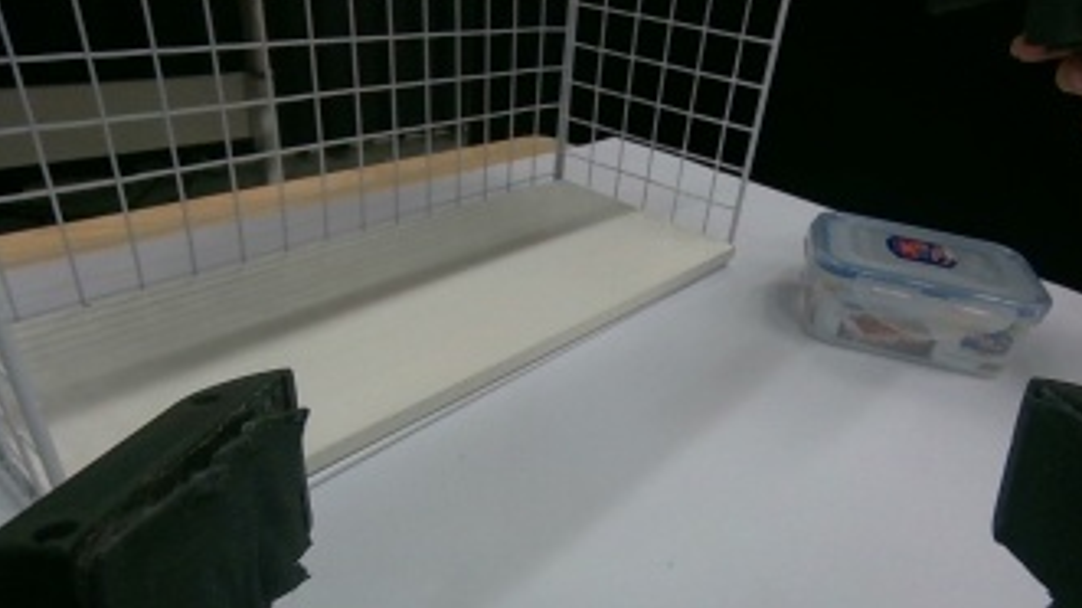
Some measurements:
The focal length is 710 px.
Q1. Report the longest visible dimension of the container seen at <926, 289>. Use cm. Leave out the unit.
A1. 12.4

